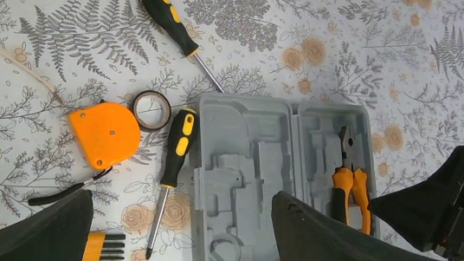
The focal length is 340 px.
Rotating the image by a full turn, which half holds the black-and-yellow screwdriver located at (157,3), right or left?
Left

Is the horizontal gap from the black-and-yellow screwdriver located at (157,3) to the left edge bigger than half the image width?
No

